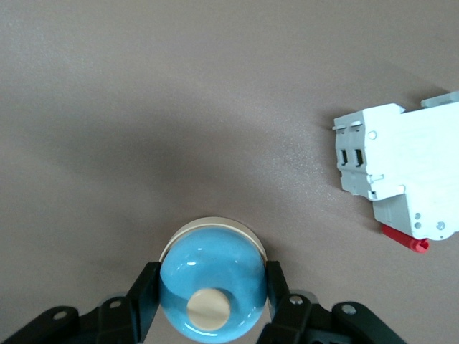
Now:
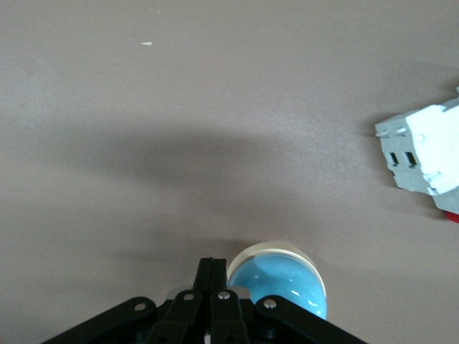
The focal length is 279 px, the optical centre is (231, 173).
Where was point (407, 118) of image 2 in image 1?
[364, 111]
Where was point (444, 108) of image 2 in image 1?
[403, 110]
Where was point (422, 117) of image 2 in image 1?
[379, 112]
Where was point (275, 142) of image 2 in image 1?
[227, 112]
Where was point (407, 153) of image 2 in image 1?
[357, 151]
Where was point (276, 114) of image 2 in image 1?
[234, 81]
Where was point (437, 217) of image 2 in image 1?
[372, 228]
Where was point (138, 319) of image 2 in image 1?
on the gripper
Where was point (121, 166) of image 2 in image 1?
[47, 97]
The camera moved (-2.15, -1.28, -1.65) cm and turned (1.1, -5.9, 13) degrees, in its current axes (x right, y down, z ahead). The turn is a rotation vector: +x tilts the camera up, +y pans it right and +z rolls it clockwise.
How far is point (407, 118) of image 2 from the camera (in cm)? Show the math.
In image 1: (364, 111)
Lens distortion: small
Without the rotation = (364, 111) rotated by (-1.1, 5.9, -13) degrees = (382, 80)
Disparity in y = 80 - 118 = -38 px
Pixels from centre = 80 - 173 = -93 px
Depth = (focal length * move down - pixels from centre * move ahead) / disparity = (279 * (-1.28) - (-93) * (-1.65)) / (-38) = (-357.12 - 153.45) / (-38) = -510.57 / (-38) = 13.4 cm
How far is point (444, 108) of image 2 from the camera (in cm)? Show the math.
In image 1: (403, 110)
Lens distortion: small
Without the rotation = (403, 110) rotated by (-1.1, 5.9, -13) degrees = (424, 69)
Disparity in y = 69 - 108 = -39 px
Pixels from centre = 69 - 173 = -104 px
Depth = (focal length * move down - pixels from centre * move ahead) / disparity = (279 * (-1.28) - (-104) * (-1.65)) / (-39) = (-357.12 - 171.6) / (-39) = -528.72 / (-39) = 13.6 cm
